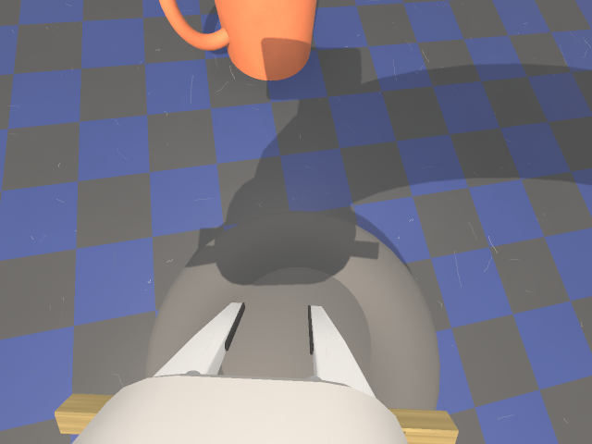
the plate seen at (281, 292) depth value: 14 centimeters
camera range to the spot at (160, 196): 16 centimeters
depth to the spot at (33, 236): 14 centimeters
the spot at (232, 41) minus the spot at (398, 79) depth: -3 centimeters
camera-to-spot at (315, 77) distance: 19 centimeters
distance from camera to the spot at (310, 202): 16 centimeters
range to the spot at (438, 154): 18 centimeters
